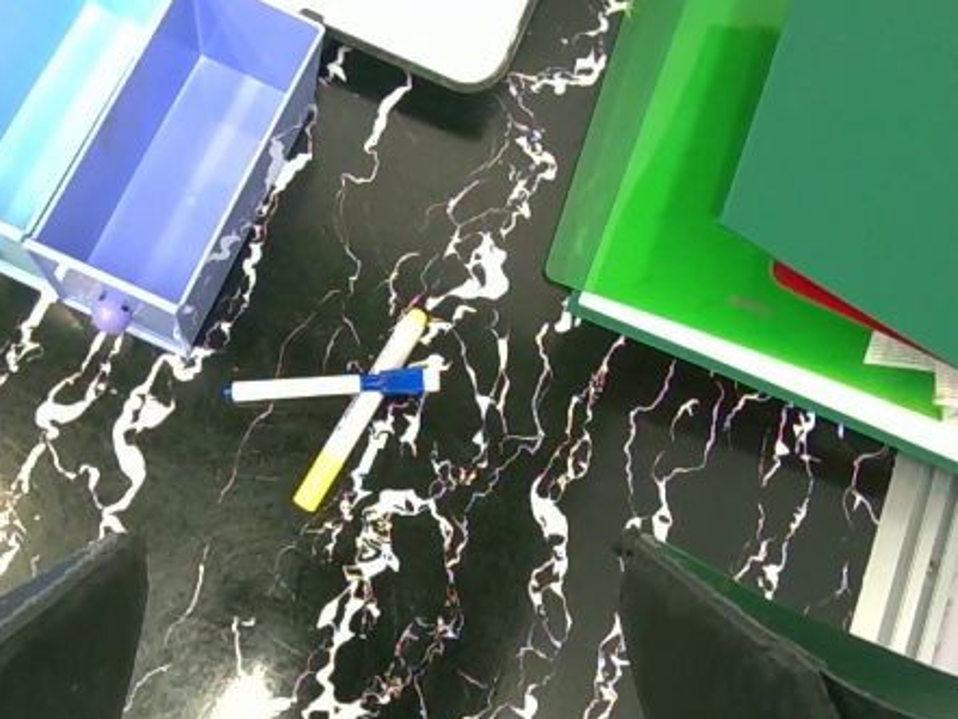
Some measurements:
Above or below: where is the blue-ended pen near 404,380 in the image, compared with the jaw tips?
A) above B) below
A

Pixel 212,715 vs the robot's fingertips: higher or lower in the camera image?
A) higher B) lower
B

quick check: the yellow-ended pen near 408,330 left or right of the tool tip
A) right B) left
A

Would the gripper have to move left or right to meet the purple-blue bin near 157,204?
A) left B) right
A

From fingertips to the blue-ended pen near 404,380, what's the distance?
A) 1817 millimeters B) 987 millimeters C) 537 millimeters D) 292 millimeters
D

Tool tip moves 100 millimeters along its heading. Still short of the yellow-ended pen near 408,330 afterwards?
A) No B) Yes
B

